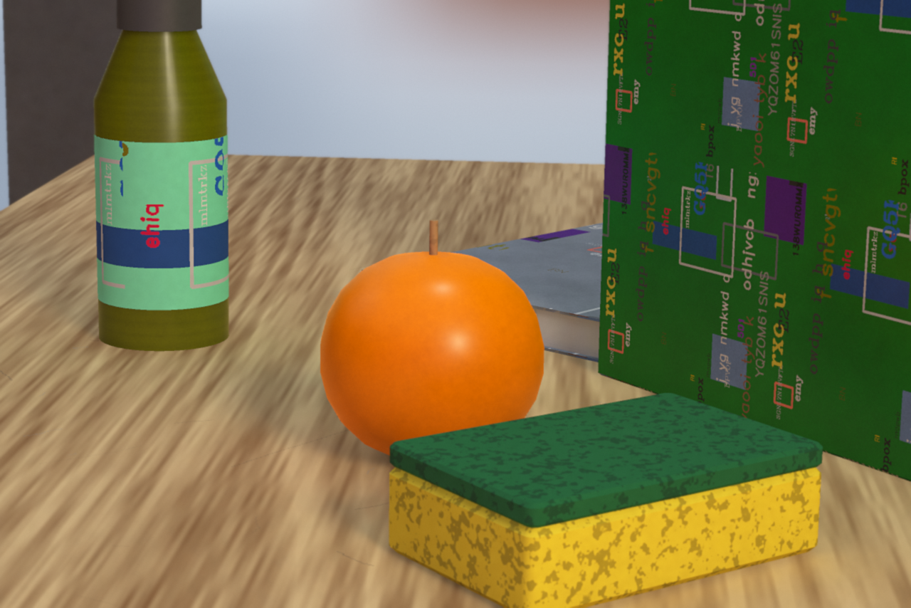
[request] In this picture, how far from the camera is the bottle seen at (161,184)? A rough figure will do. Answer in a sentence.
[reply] The picture puts the bottle seen at (161,184) at a depth of 720 millimeters.
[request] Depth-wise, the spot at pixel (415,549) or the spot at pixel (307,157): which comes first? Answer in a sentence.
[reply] Weighing the spot at pixel (415,549) against the spot at pixel (307,157) for camera distance, the nearer is the spot at pixel (415,549).
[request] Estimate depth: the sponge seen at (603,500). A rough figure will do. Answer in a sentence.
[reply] The sponge seen at (603,500) sits 486 millimeters from the camera.
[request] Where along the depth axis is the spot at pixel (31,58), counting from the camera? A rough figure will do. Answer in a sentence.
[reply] Looking through the camera, the spot at pixel (31,58) is about 3542 millimeters away.
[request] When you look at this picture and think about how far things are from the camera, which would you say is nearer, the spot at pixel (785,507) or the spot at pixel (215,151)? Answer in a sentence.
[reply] Of the spot at pixel (785,507) and the spot at pixel (215,151), the lower depth value goes to the spot at pixel (785,507).
